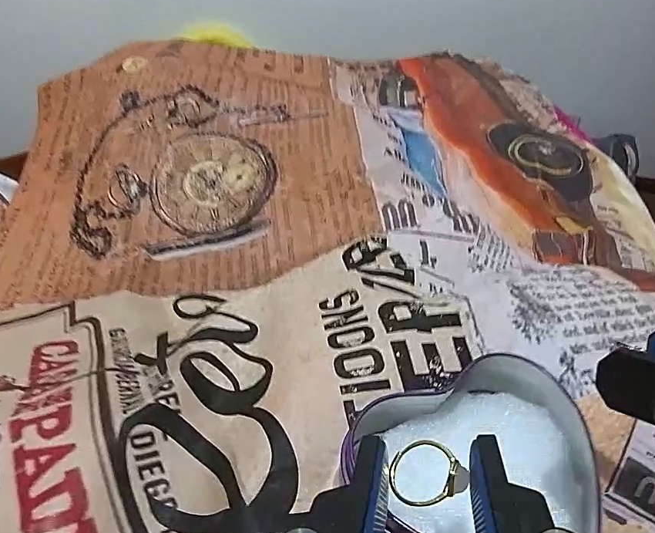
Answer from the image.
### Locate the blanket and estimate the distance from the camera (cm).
(x=246, y=206), 44.2cm

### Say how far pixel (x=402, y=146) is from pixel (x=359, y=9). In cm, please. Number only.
90.2

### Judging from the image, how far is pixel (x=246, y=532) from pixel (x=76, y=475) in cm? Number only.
8.1

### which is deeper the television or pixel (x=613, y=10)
Not in frame

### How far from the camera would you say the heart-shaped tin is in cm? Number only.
16.1

